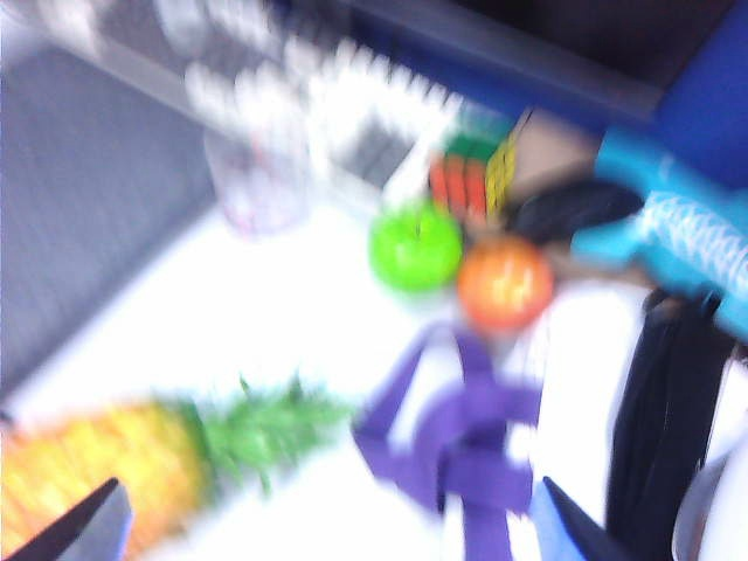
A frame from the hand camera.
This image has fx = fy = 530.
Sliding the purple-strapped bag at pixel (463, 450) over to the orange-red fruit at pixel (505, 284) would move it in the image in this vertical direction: up.
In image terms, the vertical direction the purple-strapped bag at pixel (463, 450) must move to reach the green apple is up.
